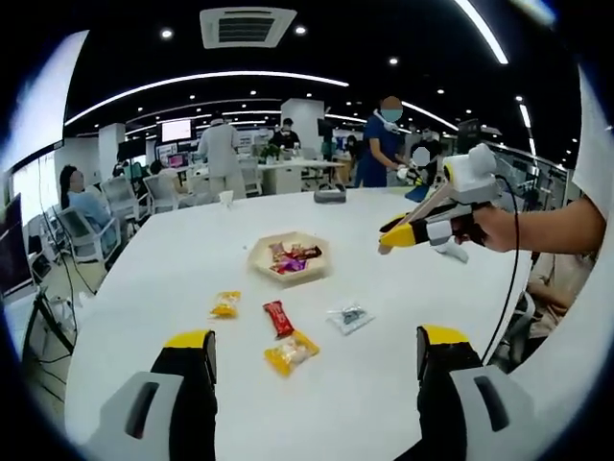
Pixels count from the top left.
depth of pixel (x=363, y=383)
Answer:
Estimated at 0.223 m.
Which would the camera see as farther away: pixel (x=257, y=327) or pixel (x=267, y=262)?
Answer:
I'd go with pixel (x=267, y=262).
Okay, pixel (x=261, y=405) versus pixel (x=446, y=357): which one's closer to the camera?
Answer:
Pixel (x=446, y=357) is closer.
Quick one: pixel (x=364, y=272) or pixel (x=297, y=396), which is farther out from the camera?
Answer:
Pixel (x=364, y=272) is farther.
